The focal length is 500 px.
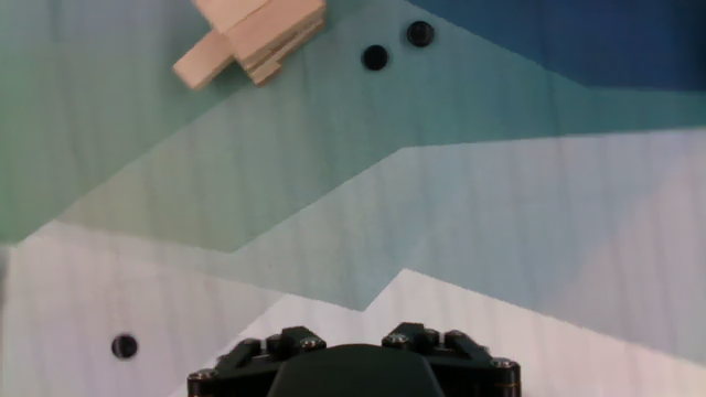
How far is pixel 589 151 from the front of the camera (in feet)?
1.47

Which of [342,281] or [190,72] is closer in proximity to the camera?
[190,72]

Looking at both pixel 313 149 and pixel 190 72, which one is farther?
pixel 313 149

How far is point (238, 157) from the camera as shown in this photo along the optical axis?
442 millimetres

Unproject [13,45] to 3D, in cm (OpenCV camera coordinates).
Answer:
(-30.1, -14.0, 43.4)

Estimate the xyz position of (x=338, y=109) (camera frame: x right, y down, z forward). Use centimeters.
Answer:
(-1.7, -8.6, 44.3)

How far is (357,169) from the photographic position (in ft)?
1.46

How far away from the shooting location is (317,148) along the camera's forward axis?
1.456ft

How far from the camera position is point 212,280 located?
1.456 feet

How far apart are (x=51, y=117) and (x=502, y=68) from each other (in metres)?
0.40

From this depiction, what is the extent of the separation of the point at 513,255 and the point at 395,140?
0.15m

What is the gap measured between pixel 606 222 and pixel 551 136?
9.2cm

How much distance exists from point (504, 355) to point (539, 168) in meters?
0.17

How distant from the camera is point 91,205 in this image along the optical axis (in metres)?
0.44

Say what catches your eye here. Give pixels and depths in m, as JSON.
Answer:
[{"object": "table", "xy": [463, 221], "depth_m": 0.448}, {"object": "Jenga", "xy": [253, 40], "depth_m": 0.382}]

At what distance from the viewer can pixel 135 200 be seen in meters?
0.44

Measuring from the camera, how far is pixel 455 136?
0.45 m
